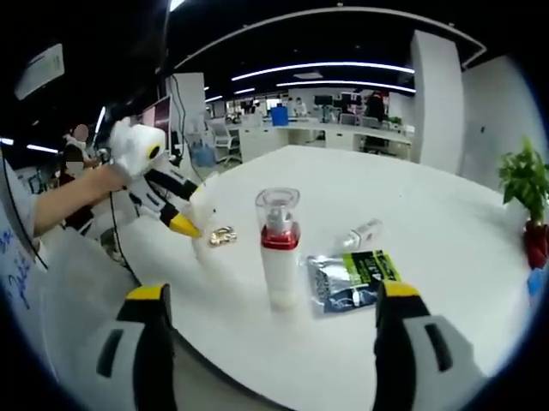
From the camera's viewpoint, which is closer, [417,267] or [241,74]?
[417,267]

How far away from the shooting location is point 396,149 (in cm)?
242.7

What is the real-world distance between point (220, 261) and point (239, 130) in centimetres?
304.6

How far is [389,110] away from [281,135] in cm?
355.9

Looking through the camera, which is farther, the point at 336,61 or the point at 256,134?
the point at 336,61

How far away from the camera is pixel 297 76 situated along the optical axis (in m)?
4.393

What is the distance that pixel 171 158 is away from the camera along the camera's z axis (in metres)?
0.576

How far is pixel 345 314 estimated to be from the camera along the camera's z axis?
0.198 m

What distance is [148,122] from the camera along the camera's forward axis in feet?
2.030

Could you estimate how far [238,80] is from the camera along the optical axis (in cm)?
450.5

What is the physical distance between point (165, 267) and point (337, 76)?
5752 millimetres

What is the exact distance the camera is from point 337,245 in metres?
0.325

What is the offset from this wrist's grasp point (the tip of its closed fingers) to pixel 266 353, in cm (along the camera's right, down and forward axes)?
(-1.9, 12.4, 3.4)

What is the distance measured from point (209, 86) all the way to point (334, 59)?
3.663 meters

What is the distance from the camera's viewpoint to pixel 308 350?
6.30 inches

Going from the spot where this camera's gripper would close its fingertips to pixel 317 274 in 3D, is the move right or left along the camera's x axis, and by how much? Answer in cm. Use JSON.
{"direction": "right", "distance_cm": 6.0}

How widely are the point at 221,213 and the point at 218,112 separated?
5.489 meters

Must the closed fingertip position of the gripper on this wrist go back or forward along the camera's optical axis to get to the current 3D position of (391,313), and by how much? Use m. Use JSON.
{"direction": "back", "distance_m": 0.069}

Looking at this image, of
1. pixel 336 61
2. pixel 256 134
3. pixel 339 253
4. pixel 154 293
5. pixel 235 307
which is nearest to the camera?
pixel 154 293

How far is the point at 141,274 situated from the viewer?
0.889 feet

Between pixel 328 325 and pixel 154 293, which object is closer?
pixel 154 293

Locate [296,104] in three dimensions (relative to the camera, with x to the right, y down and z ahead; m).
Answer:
(0.685, -2.940, 4.651)

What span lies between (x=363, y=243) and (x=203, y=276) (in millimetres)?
297

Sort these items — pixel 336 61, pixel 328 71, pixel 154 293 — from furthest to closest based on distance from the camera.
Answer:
pixel 328 71 → pixel 336 61 → pixel 154 293

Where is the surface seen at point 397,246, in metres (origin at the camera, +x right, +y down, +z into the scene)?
(0.252, 0.084, 0.294)

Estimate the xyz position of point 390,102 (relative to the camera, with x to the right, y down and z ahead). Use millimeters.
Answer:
(3273, -2848, 3610)

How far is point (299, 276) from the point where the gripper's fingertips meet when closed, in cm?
15.8
